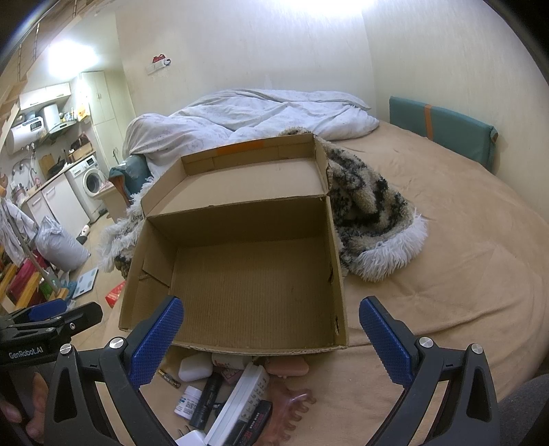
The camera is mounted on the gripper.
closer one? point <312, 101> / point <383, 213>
point <383, 213>
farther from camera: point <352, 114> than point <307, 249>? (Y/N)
Y.
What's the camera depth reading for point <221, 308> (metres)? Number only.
0.308
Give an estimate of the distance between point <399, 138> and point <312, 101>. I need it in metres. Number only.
0.697
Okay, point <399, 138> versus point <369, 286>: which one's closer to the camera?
point <369, 286>
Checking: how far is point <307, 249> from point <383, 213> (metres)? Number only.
0.157
